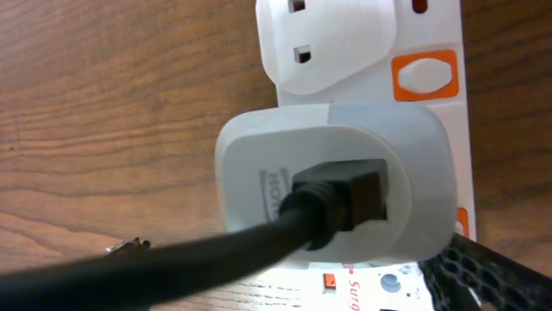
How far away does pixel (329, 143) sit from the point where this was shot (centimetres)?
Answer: ~7.1 cm
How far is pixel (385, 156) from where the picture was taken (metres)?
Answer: ~0.066 m
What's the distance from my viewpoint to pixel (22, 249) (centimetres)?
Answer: ~23.0 cm
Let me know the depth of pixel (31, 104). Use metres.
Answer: ~0.206 m
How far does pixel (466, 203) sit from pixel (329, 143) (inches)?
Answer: ~2.5 in
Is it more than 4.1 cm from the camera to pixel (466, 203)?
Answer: yes
